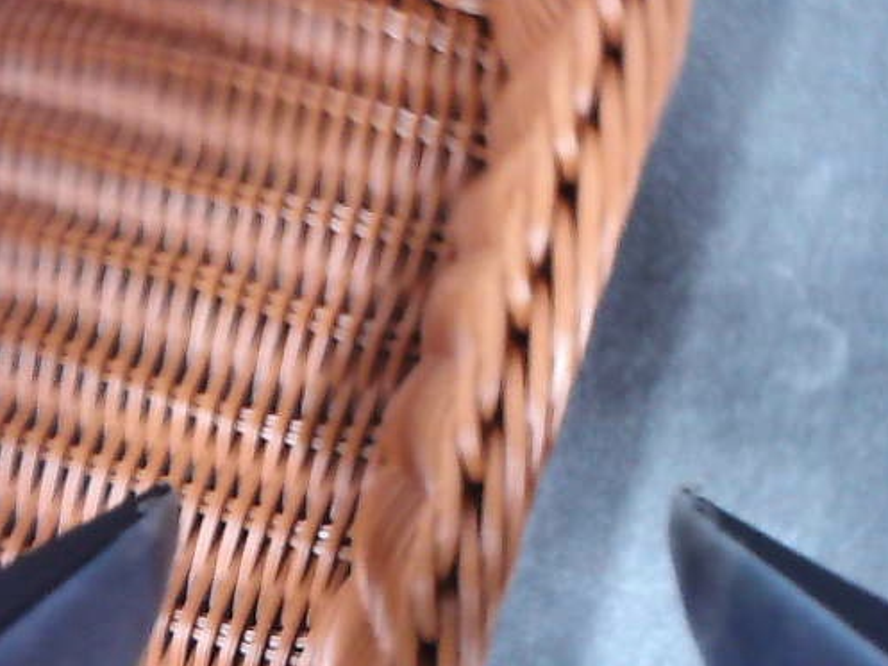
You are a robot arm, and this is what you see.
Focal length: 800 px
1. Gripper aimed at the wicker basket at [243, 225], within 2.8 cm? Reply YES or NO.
NO
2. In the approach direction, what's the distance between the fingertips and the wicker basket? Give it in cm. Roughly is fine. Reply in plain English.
The gripper's remaining advance to be level with the wicker basket is 5 cm.
